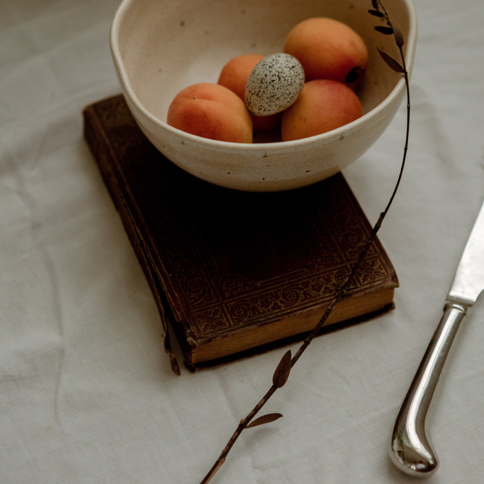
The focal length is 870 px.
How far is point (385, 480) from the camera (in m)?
0.409
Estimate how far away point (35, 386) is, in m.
0.426
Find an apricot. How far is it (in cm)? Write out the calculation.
Position in the image: (211, 113)
Edge pixels: (172, 102), (252, 126)
Span in the image = √((252 − 172)² + (126 − 102)²) = 84 px
Physical span ≈ 4.1 cm
Distance = focal length × physical span ÷ span in the image = 870 × 4.1 ÷ 84 = 42.5 cm
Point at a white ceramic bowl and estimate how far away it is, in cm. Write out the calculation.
Position in the image: (253, 20)
Edge pixels: (114, 56), (416, 32)
Span in the image = √((416 − 114)² + (56 − 32)²) = 303 px
Physical span ≈ 17.0 cm
Distance = focal length × physical span ÷ span in the image = 870 × 17.0 ÷ 303 = 48.8 cm
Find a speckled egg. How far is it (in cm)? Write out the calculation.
Position in the image: (274, 85)
Edge pixels: (251, 113), (295, 58)
Span in the image = √((295 − 251)² + (113 − 58)²) = 70 px
Physical span ≈ 3.5 cm
Distance = focal length × physical span ÷ span in the image = 870 × 3.5 ÷ 70 = 43.5 cm
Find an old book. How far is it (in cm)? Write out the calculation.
Position in the image: (235, 247)
Edge pixels: (87, 140), (372, 315)
Span in the image = √((372 − 87)² + (315 − 140)²) = 334 px
Physical span ≈ 17.2 cm
Distance = focal length × physical span ÷ span in the image = 870 × 17.2 ÷ 334 = 44.8 cm
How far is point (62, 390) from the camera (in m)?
0.425
